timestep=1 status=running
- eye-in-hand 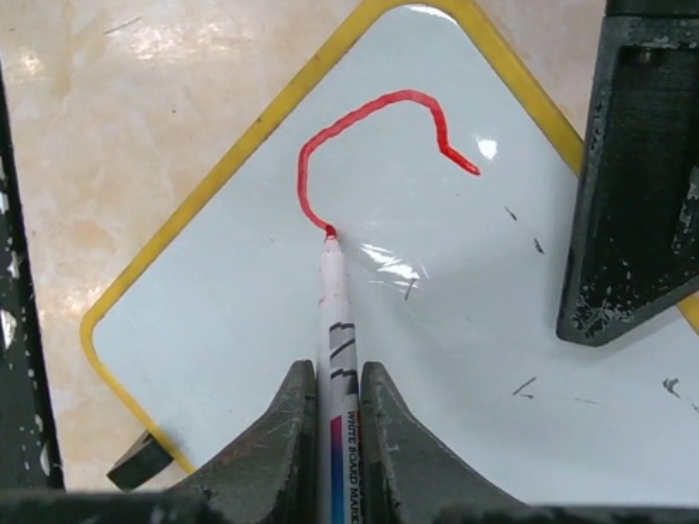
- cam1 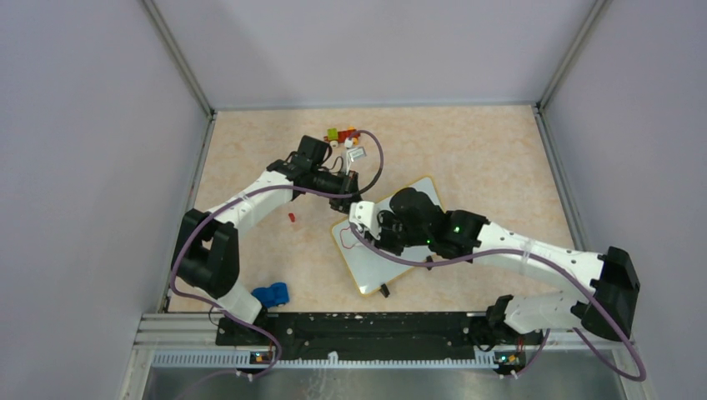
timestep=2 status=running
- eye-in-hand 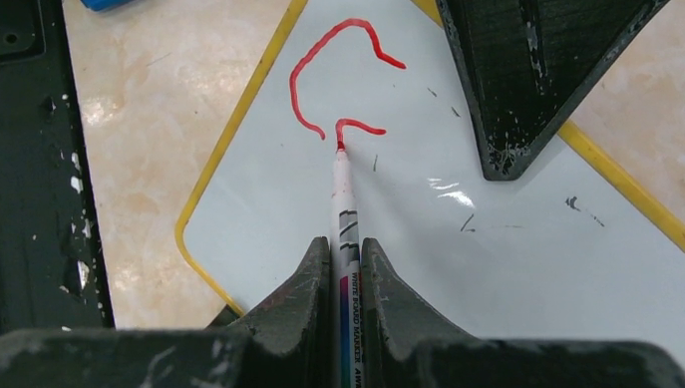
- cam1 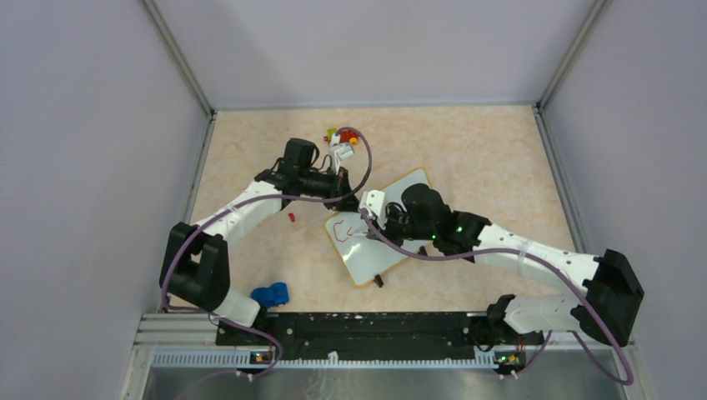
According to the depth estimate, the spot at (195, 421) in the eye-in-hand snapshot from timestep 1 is 258 millimeters from the camera.
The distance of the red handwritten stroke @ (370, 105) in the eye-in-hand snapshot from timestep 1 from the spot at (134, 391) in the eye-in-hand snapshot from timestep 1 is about 170 millimeters.
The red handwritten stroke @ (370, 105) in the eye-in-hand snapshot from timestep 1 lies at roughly 184 millimeters from the camera.
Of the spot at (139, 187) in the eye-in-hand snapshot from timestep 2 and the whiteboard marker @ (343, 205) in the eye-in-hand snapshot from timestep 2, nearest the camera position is the whiteboard marker @ (343, 205) in the eye-in-hand snapshot from timestep 2.
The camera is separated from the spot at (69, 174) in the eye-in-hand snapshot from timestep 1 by 302 millimeters.
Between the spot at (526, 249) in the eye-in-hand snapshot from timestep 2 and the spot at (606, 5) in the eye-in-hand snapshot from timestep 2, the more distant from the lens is the spot at (526, 249) in the eye-in-hand snapshot from timestep 2.
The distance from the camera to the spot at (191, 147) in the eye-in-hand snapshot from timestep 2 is 312 millimeters.
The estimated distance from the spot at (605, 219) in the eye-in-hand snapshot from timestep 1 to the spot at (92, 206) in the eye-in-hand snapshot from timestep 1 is 246 millimeters.
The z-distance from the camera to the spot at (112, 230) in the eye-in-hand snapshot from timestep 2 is 300 millimeters.
